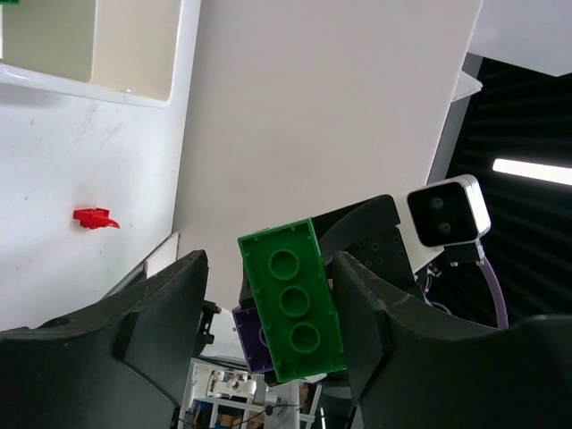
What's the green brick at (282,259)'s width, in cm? around 2.9 cm
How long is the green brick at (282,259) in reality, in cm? around 5.9 cm
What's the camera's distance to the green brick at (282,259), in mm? around 137 mm
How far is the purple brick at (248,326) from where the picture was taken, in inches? around 6.2 in
